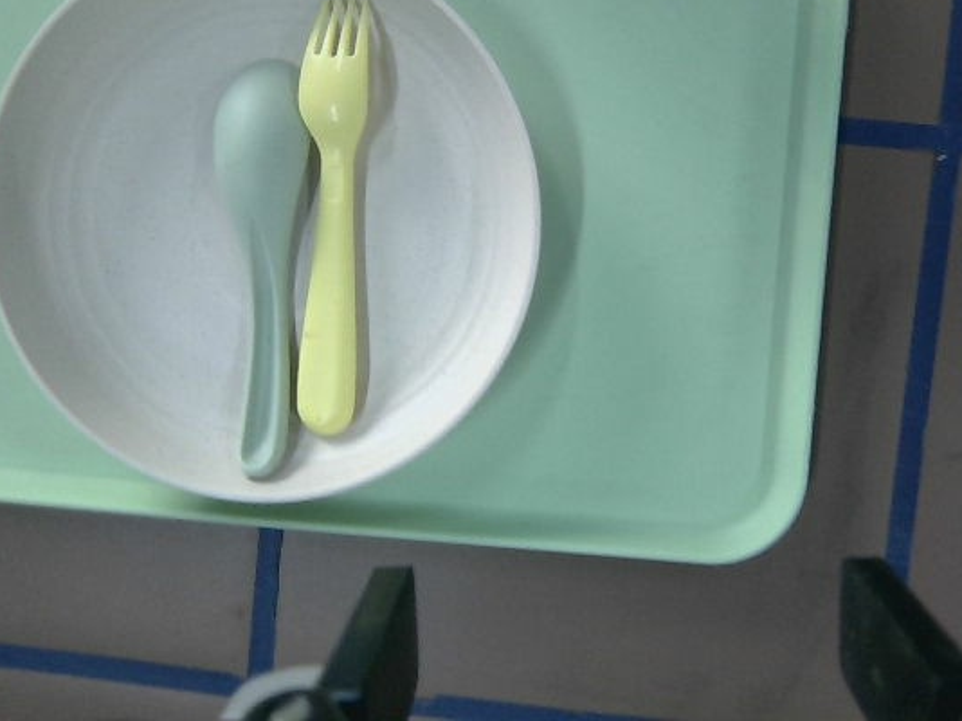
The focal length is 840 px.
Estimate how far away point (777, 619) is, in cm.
32.5
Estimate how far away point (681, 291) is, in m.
0.315
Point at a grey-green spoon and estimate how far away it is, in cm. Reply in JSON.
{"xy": [260, 134], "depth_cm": 29.4}
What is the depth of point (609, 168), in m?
0.313
